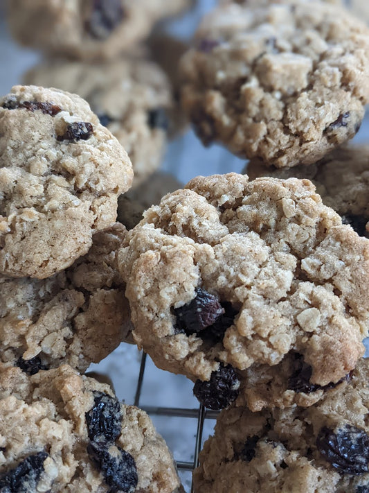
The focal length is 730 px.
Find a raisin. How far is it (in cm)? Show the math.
Location: (304, 378)
Opposite edges: (291, 375), (348, 380)
Span in the image = sqrt((348 - 291)**2 + (380 - 375)**2) = 57 px
Physical span ~ 1.4 cm
Distance from the camera = focal length * physical span / span in the image = 730 * 1.4 / 57 = 17.9 cm
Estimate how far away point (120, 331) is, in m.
0.201
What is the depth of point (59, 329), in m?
0.198
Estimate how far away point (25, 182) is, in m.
0.194
